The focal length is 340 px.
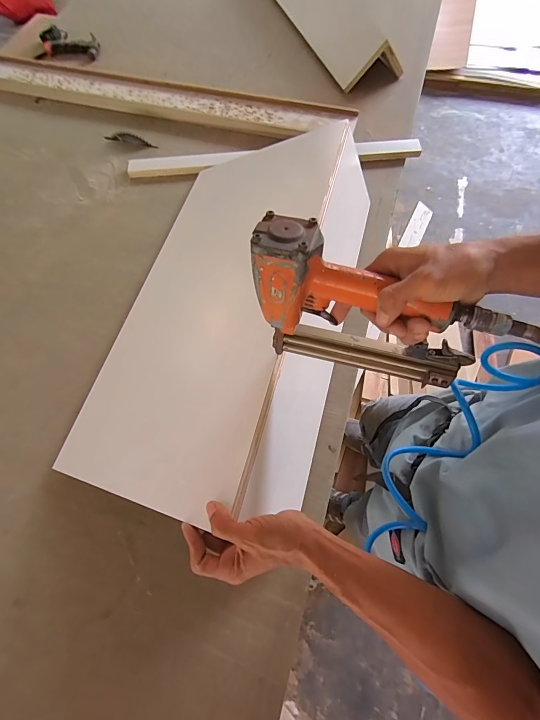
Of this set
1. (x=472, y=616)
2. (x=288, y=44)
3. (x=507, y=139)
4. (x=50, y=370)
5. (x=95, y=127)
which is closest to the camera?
(x=472, y=616)

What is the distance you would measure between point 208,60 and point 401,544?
139.7 cm

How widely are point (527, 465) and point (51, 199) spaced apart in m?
1.048

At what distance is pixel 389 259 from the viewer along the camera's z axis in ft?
1.056

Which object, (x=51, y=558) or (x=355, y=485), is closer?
(x=51, y=558)

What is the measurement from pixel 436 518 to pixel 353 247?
57.8cm

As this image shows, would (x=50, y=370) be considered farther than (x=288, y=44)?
No

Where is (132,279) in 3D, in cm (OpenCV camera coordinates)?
(-29.9, -17.6, 74.5)

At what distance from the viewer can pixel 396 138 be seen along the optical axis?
854 millimetres

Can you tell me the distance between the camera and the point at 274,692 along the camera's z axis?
459 mm

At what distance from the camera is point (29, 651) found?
1.588 ft

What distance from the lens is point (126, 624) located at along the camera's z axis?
0.497 meters

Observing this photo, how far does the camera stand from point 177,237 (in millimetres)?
656

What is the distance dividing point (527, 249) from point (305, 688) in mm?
1374

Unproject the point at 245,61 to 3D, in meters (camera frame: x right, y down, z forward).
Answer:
(-0.078, -0.932, 1.071)

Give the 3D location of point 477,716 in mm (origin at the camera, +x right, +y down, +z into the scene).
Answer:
(169, 291, 280)

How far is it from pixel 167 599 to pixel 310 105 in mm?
1106

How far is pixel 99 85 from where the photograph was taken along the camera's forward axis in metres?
0.972

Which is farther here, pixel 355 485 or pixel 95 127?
pixel 355 485

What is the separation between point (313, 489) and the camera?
0.552m

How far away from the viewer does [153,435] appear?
54.5 cm

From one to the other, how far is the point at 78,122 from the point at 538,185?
221.6 centimetres

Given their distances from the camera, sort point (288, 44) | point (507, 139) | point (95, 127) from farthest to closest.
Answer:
point (507, 139) → point (288, 44) → point (95, 127)
